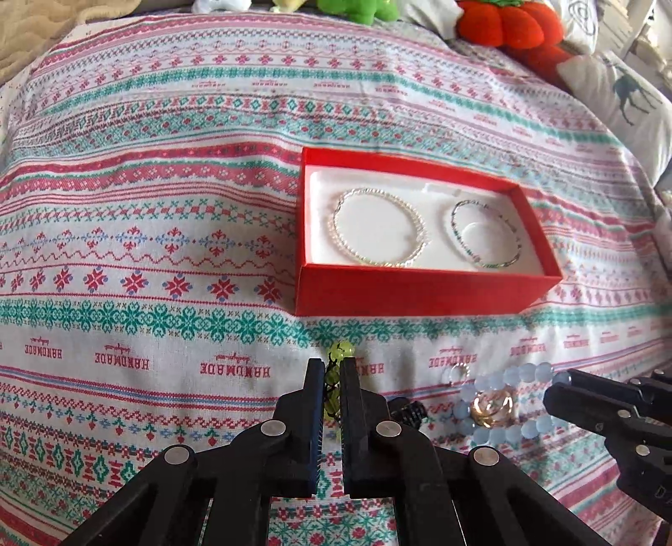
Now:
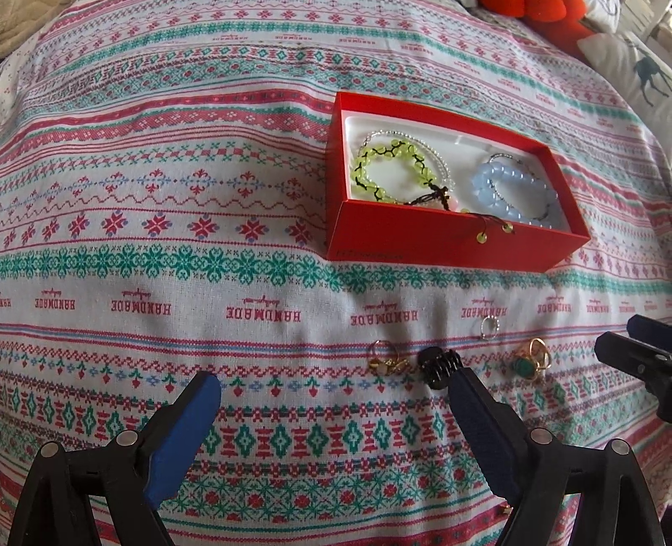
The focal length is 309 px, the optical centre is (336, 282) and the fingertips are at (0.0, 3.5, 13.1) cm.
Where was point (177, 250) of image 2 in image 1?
[153, 309]
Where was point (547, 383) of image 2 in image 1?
[520, 424]
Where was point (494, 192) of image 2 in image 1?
[460, 241]
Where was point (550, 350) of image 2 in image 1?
[523, 392]
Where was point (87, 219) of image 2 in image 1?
[70, 273]
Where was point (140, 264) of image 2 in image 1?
[120, 321]
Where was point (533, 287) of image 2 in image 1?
[506, 330]
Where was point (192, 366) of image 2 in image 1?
[170, 417]
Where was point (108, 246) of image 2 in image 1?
[90, 302]
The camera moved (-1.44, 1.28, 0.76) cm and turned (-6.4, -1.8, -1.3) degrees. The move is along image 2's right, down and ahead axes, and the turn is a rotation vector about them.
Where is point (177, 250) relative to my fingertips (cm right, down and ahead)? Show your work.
Same point in image 1: (153, 309)
Lens distortion: too large to triangulate
Depth ≈ 15.4 cm
Right of the camera ≈ -8.8 cm
Down from the camera ≈ -1.8 cm
From the fingertips = (right, down, depth) − fingertips = (-8.8, -1.8, 15.4) − (0.0, 3.5, 13.1) = (-8.8, -5.3, 2.3) cm
Would the fingertips close on that exact spot? no
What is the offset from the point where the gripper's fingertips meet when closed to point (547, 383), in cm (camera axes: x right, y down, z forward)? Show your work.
Same point in image 1: (520, 424)
Lens distortion: too large to triangulate
Depth ≈ 17.7 cm
Right of the camera ≈ 15.3 cm
Down from the camera ≈ 7.4 cm
From the fingertips = (right, down, depth) − fingertips = (15.3, 7.4, 17.7) − (0.0, 3.5, 13.1) = (15.3, 3.9, 4.6) cm
Would the fingertips close on that exact spot? no
